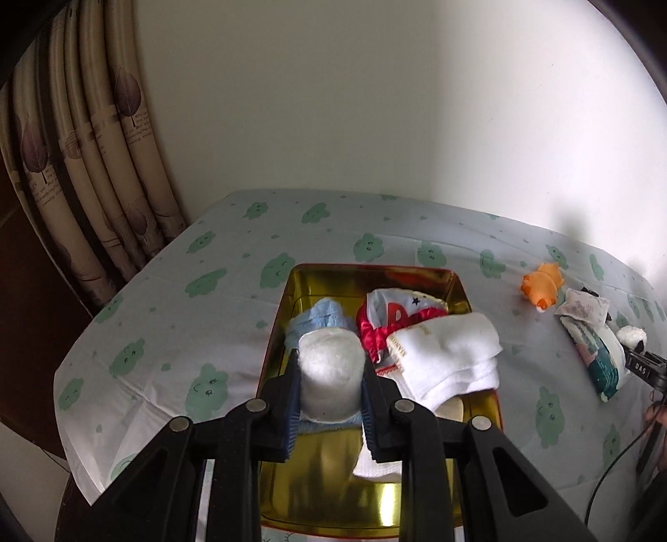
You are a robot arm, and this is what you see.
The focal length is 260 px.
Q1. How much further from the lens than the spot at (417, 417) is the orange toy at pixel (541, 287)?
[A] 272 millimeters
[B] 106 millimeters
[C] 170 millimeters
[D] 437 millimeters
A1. [C] 170 millimeters

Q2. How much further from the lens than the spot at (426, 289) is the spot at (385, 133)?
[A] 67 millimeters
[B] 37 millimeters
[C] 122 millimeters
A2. [C] 122 millimeters

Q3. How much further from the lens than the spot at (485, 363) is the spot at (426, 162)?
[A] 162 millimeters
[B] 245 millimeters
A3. [B] 245 millimeters

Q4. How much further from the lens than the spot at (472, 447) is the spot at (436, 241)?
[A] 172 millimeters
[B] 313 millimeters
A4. [B] 313 millimeters

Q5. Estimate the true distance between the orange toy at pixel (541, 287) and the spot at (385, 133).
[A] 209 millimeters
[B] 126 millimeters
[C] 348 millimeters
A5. [C] 348 millimeters

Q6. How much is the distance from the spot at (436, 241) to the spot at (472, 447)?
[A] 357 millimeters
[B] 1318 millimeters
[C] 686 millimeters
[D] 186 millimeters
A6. [A] 357 millimeters

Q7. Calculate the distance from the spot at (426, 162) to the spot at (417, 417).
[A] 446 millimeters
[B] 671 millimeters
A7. [A] 446 millimeters

